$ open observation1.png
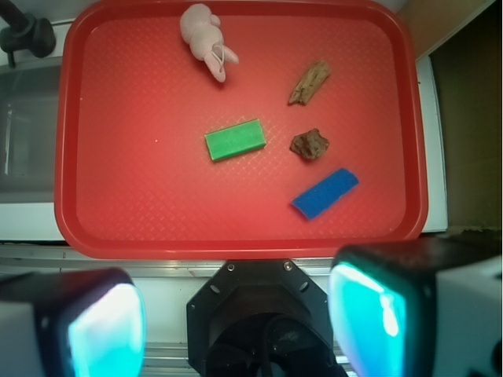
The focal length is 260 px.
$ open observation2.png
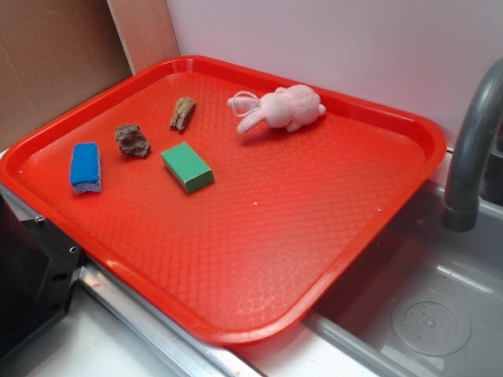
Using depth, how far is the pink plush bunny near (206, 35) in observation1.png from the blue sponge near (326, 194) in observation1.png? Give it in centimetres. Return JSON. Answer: {"answer_cm": 22.1}
